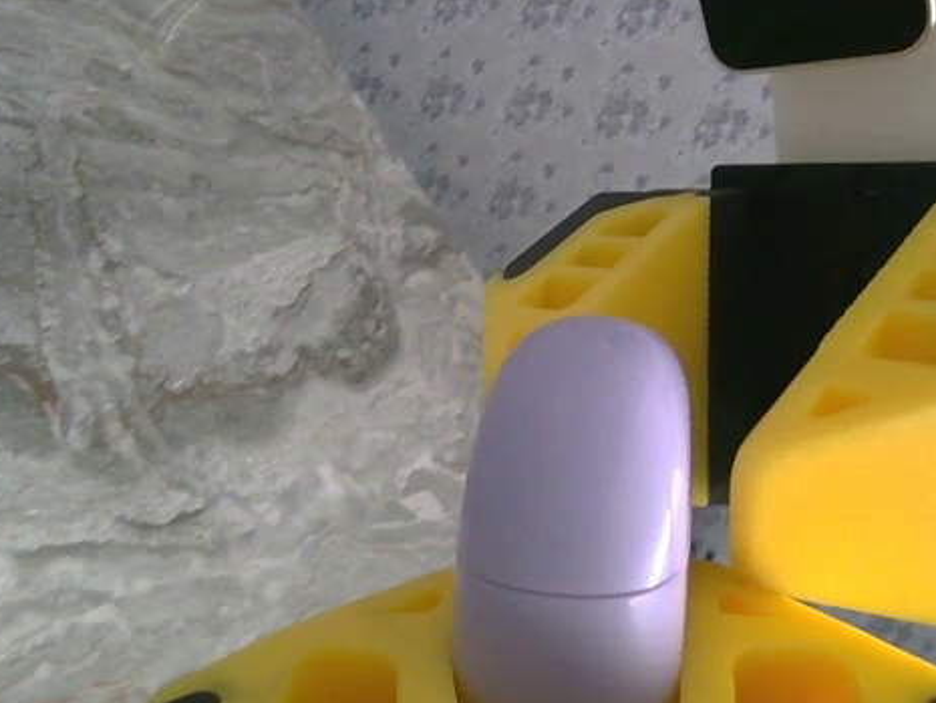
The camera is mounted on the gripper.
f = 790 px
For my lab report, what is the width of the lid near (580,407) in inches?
0.7 inches
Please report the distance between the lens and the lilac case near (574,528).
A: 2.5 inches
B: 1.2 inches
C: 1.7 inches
A
